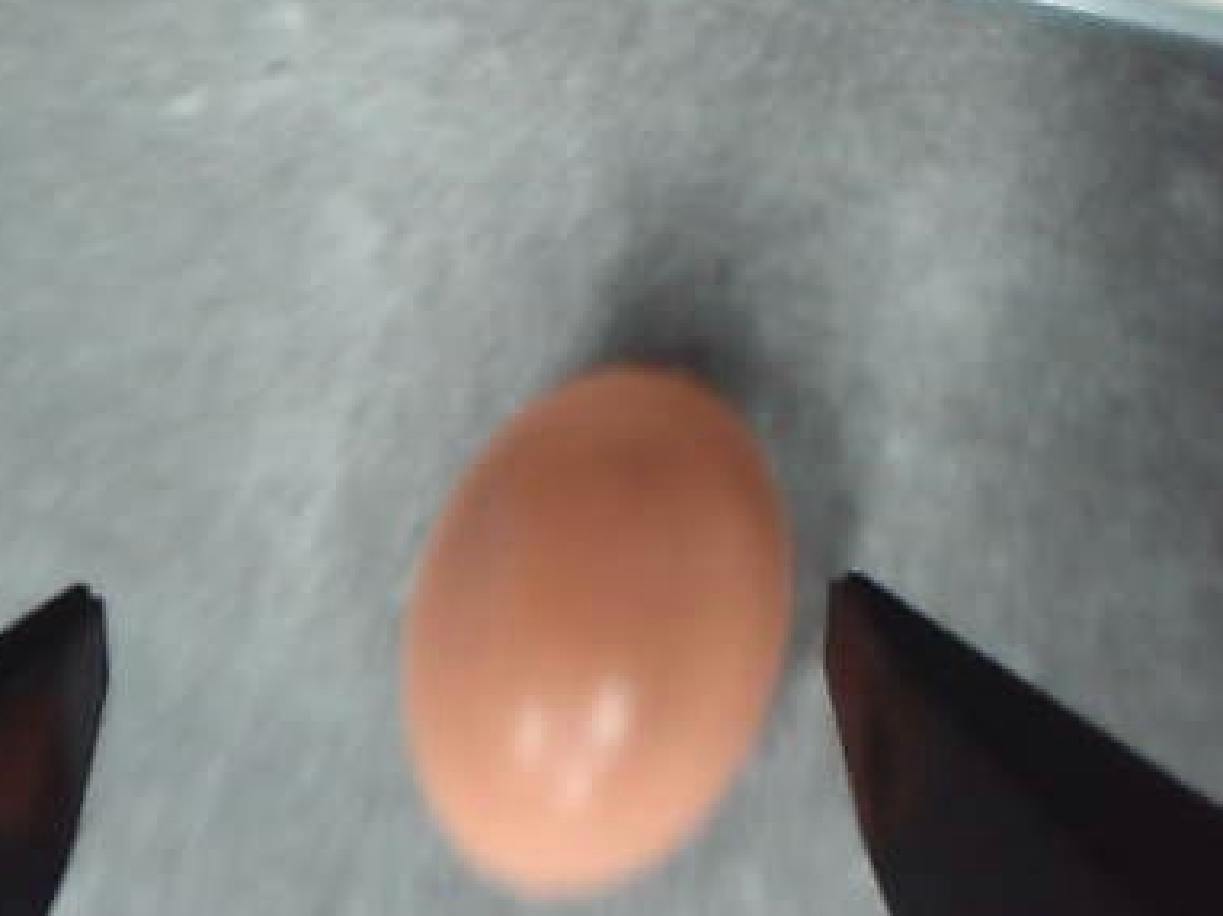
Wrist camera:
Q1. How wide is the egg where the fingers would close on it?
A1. 42mm.

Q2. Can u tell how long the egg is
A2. 60mm.

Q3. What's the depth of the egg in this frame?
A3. 156mm.

